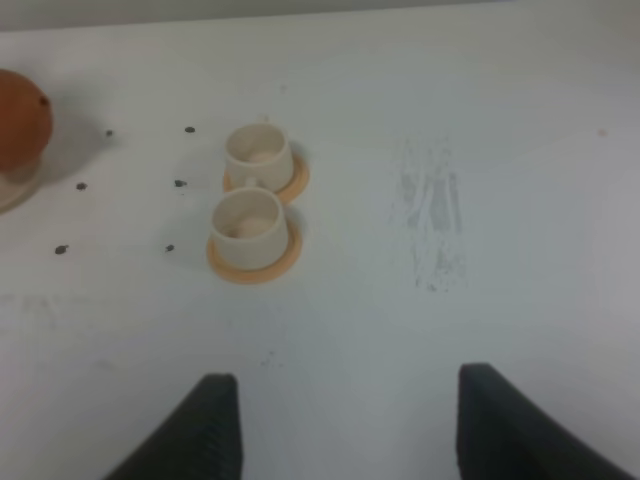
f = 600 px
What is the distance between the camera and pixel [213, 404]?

4.0 inches

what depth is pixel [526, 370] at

15.1 inches

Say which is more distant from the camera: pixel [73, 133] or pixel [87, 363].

pixel [73, 133]

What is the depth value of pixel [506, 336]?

15.7 inches

